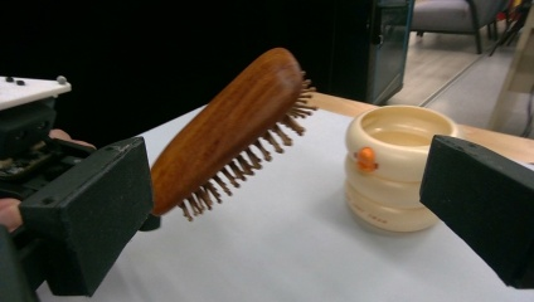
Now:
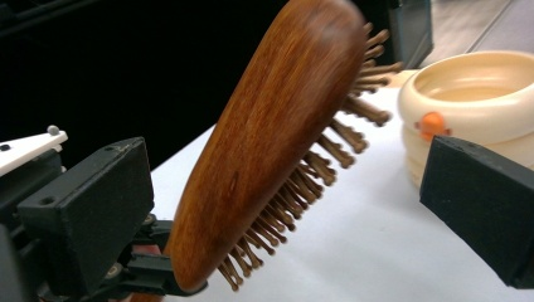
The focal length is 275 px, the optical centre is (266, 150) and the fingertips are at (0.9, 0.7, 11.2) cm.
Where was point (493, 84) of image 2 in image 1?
[421, 135]
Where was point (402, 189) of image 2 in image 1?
[337, 206]
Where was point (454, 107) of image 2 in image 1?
[384, 147]
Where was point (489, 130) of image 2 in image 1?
[405, 170]
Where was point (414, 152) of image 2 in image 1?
[352, 178]
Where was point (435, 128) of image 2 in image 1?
[367, 161]
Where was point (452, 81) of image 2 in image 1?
[393, 124]
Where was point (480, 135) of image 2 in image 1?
[398, 173]
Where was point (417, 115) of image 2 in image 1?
[357, 146]
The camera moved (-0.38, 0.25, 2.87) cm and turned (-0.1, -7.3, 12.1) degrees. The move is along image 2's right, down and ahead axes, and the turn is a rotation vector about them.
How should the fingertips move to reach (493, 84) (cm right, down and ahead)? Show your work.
Match in image 1: (421, 135)
Lens distortion: small
Without the rotation = (421, 135) rotated by (0.1, 7.3, -12.1) degrees = (463, 94)
Shift in x = 463 - 493 = -30 px
Pixels from centre = 463 - 266 = 197 px
Depth = (focal length × move right - pixels from centre × move ahead) / shift = (275 × (-0.38) - 197 × 2.87) / (-30) = (-104.5 - 565.39) / (-30) = -669.89 / (-30) = 22.3 cm
Right of the camera ≈ 18.6 cm
Down from the camera ≈ -5.4 cm
Offset = (right, down, depth) - fingertips = (18.6, -5.4, 22.3) - (0.9, 0.7, 11.2) = (17.7, -6.1, 11.1) cm
Would closing now pinch that exact spot? no
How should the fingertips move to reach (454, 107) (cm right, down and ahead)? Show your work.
Match in image 1: (384, 147)
Lens distortion: small
Without the rotation = (384, 147) rotated by (0.1, 7.3, -12.1) degrees = (424, 116)
Shift in x = 424 - 454 = -30 px
Pixels from centre = 424 - 266 = 158 px
Depth = (focal length × move right - pixels from centre × move ahead) / shift = (275 × (-0.38) - 158 × 2.87) / (-30) = (-104.5 - 453.46) / (-30) = -557.96 / (-30) = 18.6 cm
Right of the camera = (x - centre x) × depth / focal length = (454 - 266) × 18.6 / 275 = 12.7 cm
Down from the camera = (y - centre y) × depth / focal length = (107 - 150) × 18.6 / 275 = -2.9 cm
Offset = (right, down, depth) - fingertips = (12.7, -2.9, 18.6) - (0.9, 0.7, 11.2) = (11.8, -3.6, 7.4) cm
Would closing now pinch that exact spot? no
